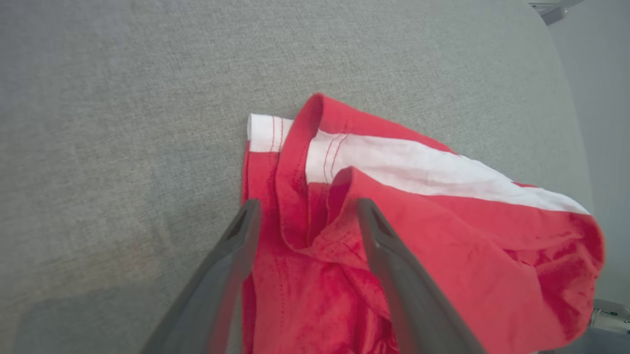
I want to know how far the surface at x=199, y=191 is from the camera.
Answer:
12.4 centimeters
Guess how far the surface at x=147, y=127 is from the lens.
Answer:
11.7 centimeters
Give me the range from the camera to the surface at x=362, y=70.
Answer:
19.1 centimeters
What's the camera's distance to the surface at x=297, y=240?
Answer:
13.2 centimeters
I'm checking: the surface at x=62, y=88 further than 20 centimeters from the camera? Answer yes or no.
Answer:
no
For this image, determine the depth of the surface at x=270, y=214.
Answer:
13.4 centimeters
